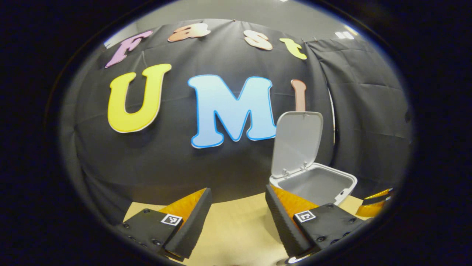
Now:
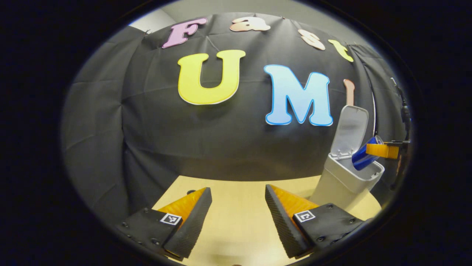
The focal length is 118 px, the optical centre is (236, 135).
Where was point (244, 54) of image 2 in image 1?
[170, 67]
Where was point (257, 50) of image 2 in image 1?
[186, 60]
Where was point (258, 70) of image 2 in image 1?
[184, 85]
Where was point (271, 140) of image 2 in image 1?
[203, 164]
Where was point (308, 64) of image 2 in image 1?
[245, 69]
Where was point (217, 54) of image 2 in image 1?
[143, 71]
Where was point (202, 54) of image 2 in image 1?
[131, 73]
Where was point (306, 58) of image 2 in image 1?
[244, 62]
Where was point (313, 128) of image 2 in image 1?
[255, 144]
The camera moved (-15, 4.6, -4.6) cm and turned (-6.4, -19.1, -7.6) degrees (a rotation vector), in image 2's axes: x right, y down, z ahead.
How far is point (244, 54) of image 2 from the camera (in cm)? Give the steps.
Match in image 1: (170, 67)
Lens distortion: too large to triangulate
Depth by eye ≈ 45.8 cm
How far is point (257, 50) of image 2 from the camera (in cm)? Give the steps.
Match in image 1: (186, 60)
Lens distortion: too large to triangulate
Depth by eye ≈ 45.5 cm
